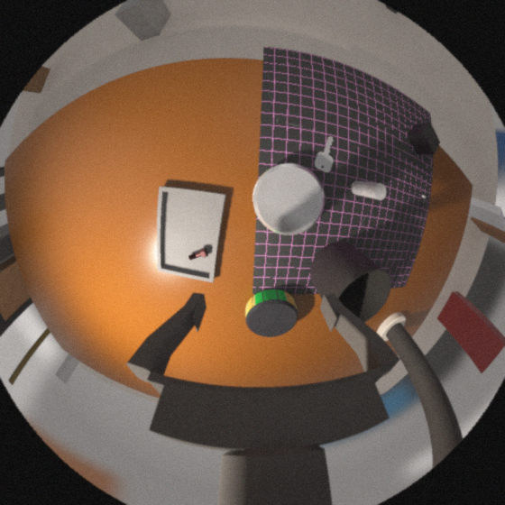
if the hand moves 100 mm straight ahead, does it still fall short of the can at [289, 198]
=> No.
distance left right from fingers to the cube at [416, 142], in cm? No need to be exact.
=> 27 cm to the right, roughly.
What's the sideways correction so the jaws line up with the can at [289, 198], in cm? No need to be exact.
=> About 3 cm to the right.
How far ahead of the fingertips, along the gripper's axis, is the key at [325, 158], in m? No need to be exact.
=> Roughly 0.11 m ahead of the tips.
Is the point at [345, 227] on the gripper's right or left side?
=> From what I can see, right.
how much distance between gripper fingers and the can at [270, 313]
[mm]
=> About 119 mm.
